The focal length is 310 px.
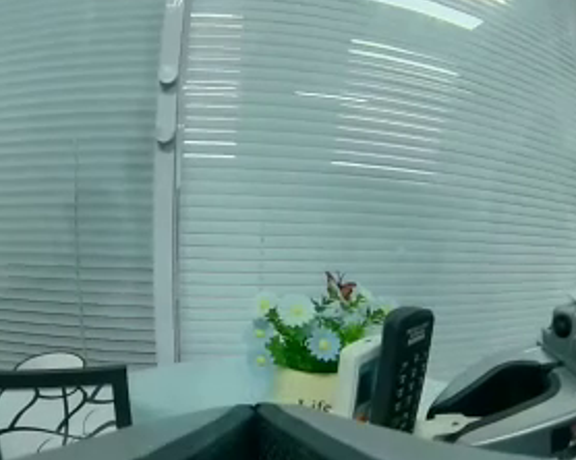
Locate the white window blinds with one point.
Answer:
(7, 150)

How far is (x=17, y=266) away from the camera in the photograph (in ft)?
1.452

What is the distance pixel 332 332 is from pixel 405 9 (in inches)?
25.49

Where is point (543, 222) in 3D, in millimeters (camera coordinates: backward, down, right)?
(-671, -29, 634)

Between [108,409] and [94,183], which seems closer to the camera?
[108,409]

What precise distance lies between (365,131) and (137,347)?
22.40 inches

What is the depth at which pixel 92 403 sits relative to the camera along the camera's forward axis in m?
0.231

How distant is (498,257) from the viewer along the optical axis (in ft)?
2.119

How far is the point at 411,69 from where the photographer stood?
0.577 meters

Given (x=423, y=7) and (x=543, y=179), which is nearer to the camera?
(x=423, y=7)

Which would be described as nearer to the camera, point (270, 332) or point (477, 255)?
point (270, 332)

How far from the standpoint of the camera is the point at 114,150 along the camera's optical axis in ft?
1.555

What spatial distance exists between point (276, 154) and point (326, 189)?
0.108 m

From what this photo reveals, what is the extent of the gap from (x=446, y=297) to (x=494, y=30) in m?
0.630

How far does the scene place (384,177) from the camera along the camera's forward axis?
579 mm

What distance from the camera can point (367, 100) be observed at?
1.851 ft

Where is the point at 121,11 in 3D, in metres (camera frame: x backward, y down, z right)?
(-0.460, -0.401, -0.288)

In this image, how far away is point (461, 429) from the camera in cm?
15.7
